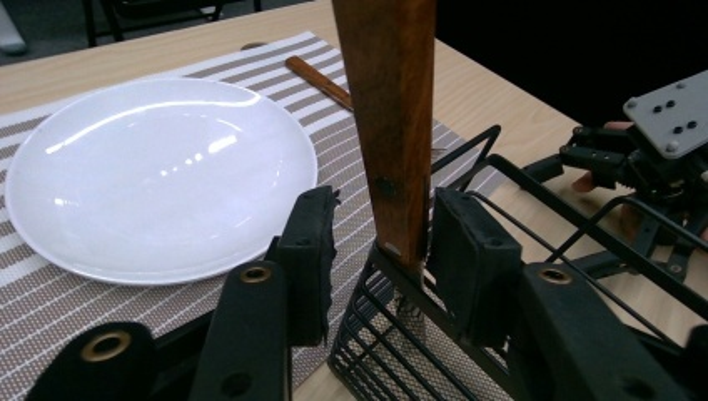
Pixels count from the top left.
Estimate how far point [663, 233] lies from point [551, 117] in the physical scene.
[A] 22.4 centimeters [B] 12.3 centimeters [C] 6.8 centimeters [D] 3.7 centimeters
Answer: [A]
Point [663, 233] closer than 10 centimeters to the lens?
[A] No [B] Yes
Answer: [A]
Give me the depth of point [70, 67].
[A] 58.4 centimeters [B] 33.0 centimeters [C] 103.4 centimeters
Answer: [B]
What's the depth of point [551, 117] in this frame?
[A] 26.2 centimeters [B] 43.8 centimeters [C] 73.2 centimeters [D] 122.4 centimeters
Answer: [B]
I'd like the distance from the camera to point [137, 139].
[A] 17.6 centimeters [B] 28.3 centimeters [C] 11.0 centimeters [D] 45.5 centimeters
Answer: [B]
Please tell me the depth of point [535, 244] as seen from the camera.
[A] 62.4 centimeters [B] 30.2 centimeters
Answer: [B]
